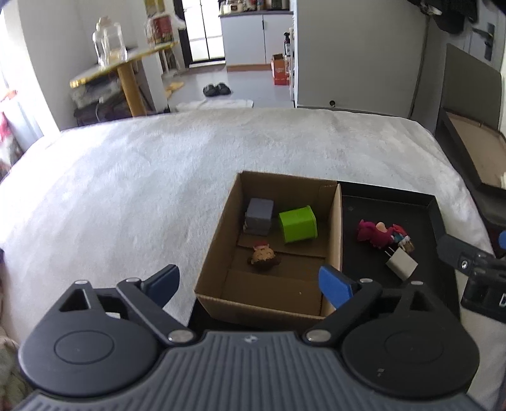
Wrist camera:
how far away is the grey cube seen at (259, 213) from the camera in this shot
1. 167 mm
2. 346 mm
2
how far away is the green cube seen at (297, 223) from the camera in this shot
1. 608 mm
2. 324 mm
2
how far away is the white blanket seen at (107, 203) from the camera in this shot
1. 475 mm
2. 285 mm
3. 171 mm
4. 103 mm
1
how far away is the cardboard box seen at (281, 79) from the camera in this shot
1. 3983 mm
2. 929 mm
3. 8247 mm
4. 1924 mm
4
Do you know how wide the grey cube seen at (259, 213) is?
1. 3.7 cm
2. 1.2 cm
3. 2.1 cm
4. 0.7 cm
1
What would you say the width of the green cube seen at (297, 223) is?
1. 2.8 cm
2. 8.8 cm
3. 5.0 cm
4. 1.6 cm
3
